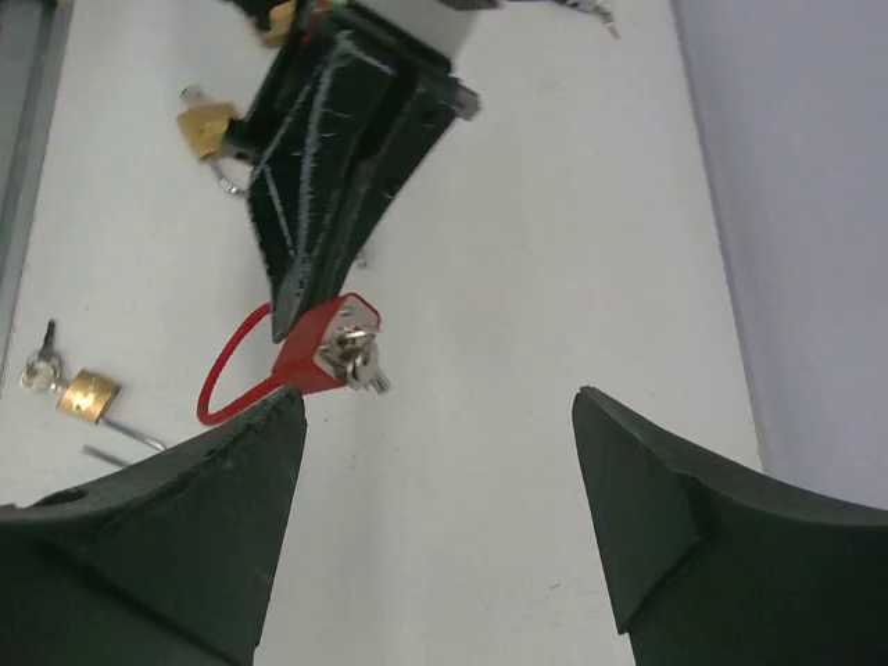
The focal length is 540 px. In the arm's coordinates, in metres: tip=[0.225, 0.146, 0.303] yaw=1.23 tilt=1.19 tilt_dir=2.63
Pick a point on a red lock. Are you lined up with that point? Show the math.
Red lock: at (307, 368)
Spot straight below the gripper: (293, 457)
Error right in the picture ~ -0.031 m, ignoring height (the point only appears right of the landing spot because of the viewpoint)
Error up in the picture ~ 0.015 m
Picture right, in the arm's axes = (cos(yaw), sin(yaw)) = (cos(1.23), sin(1.23)) = (0.334, 0.942)
Picture up, in the arm's axes = (-sin(yaw), cos(yaw)) = (-0.942, 0.334)
Move = error right * picture right + error up * picture up = -0.031 * (0.334, 0.942) + 0.015 * (-0.942, 0.334) = (-0.024, -0.024) m
Target = tip + move = (0.225, 0.146) + (-0.024, -0.024) = (0.201, 0.122) m
Distance to move = sqrt((-0.024)**2 + (-0.024)**2) = 0.034 m
Lined up (within 0.02 m)? 0.034 >= 0.02, so no
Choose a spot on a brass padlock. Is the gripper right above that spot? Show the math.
Brass padlock: at (90, 394)
Spot straight below the gripper: (293, 457)
Error right in the picture ~ -0.138 m
Error up in the picture ~ 0.036 m
Picture right, in the arm's axes = (cos(yaw), sin(yaw)) = (cos(1.23), sin(1.23)) = (0.334, 0.942)
Picture up, in the arm's axes = (-sin(yaw), cos(yaw)) = (-0.942, 0.334)
Move = error right * picture right + error up * picture up = -0.138 * (0.334, 0.942) + 0.036 * (-0.942, 0.334) = (-0.080, -0.118) m
Target = tip + move = (0.225, 0.146) + (-0.080, -0.118) = (0.145, 0.028) m
Distance to move = sqrt((-0.080)**2 + (-0.118)**2) = 0.143 m
Lined up (within 0.02 m)? 0.143 >= 0.02, so no
